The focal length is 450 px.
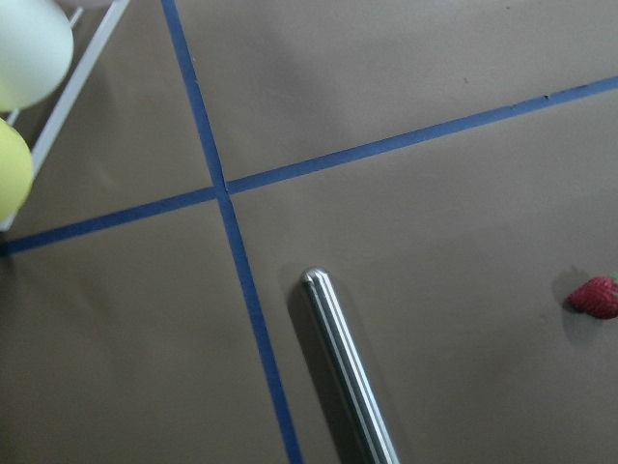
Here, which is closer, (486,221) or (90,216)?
(90,216)

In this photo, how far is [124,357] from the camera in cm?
31.5

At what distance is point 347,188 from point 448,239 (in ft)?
0.28

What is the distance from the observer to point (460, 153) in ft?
1.14

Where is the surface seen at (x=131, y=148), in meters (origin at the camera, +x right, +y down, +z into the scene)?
(-0.130, -0.063, 0.328)

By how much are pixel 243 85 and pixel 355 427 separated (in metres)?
0.26

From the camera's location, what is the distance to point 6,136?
0.23 metres

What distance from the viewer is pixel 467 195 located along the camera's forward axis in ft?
1.13

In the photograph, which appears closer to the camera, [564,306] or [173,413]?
[173,413]

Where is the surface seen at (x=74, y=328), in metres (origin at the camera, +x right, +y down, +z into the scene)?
(-0.164, 0.066, 0.314)

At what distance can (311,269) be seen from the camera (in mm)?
328

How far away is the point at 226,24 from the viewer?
13.46 inches

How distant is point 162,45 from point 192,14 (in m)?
0.03

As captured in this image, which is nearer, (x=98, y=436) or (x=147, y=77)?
(x=98, y=436)

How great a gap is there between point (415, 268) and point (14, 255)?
0.947 ft

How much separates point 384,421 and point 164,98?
0.938ft

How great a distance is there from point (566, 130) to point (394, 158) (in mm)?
141

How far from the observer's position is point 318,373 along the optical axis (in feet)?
1.06

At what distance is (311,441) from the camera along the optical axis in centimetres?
31.9

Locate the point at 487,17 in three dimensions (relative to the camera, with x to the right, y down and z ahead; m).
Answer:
(0.143, -0.173, 0.358)

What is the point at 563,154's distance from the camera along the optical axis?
35.3 cm
